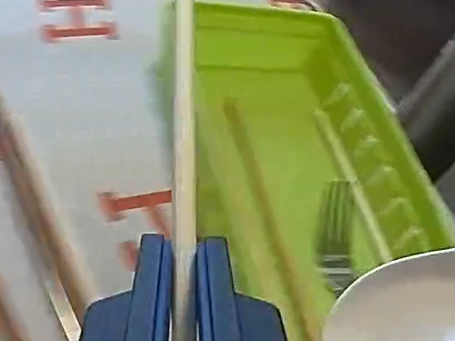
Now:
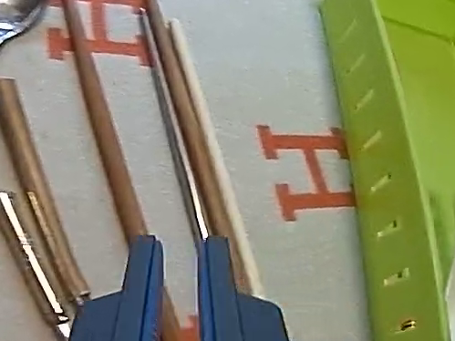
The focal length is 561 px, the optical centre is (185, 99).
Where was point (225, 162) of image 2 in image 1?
[75, 230]
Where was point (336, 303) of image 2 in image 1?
hidden
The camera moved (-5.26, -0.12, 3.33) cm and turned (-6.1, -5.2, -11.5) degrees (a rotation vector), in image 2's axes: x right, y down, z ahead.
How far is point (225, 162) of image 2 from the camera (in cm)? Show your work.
In image 1: (75, 230)
Lens distortion: too large to triangulate
Estimated depth ~ 22.6 cm
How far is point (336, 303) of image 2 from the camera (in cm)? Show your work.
In image 1: hidden, so can't triangulate
Estimated depth ~ 20.7 cm
